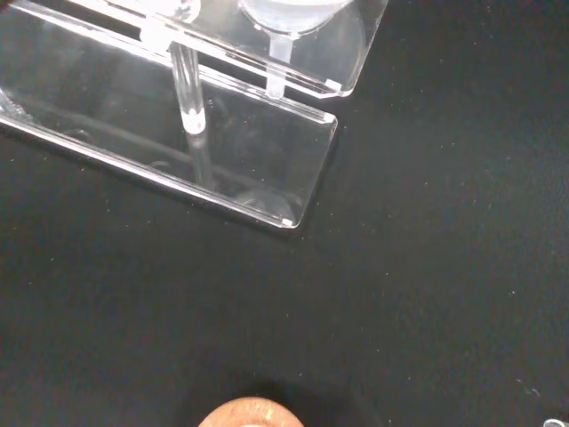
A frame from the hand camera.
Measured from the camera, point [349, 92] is 0.23m away.
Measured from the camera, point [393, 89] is 0.43m away.
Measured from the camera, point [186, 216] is 0.39m away.
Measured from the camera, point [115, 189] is 0.39m away.
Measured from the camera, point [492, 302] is 0.39m away.
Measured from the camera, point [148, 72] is 0.42m away.
